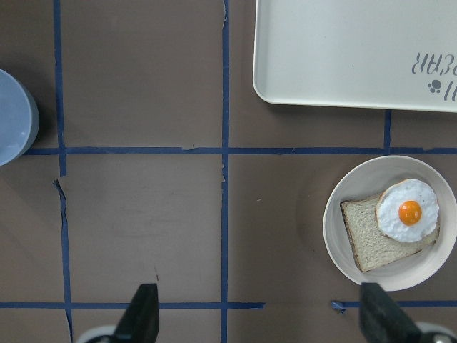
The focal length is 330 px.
The hand-frame displacement from the fingertips to the plate at pixel <368, 179> is 0.188 meters right, 0.011 meters up and 0.332 meters forward.
In the pointing direction, the distance still to close between the jaws and the bread is 0.320 meters.
In the photo, the bread is found to the right of the gripper.
